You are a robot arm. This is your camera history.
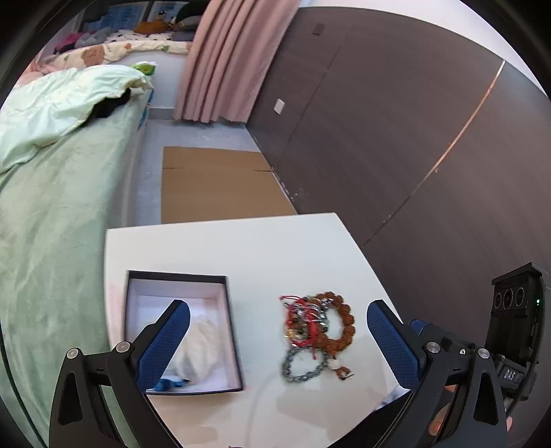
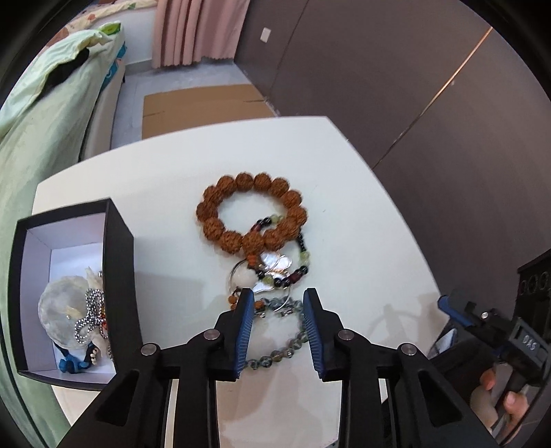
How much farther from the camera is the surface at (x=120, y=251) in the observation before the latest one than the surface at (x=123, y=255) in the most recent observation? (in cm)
10.5 cm

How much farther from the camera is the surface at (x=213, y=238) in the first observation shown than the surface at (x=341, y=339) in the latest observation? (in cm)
22.7 cm

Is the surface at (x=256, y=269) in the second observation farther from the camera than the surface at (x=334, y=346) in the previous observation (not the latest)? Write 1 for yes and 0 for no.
0

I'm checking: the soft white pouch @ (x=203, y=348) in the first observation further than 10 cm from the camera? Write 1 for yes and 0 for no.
1

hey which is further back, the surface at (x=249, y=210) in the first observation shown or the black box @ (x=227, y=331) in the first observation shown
the surface at (x=249, y=210) in the first observation shown

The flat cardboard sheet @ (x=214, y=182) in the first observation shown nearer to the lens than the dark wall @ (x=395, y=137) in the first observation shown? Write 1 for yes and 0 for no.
0

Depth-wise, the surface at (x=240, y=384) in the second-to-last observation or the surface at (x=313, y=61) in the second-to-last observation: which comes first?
the surface at (x=240, y=384) in the second-to-last observation

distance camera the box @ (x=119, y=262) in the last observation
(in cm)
around 11.0 cm

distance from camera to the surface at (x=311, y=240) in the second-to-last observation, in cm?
around 37.5 cm

